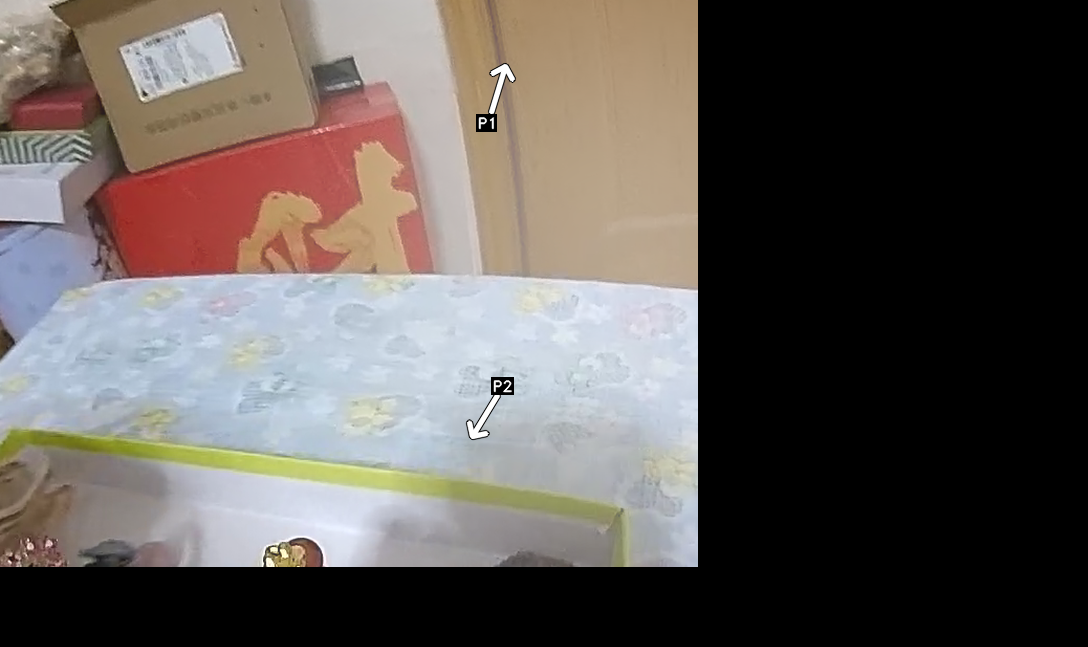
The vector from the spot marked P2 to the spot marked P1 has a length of 0.705m.
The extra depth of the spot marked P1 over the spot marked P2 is 0.577m.
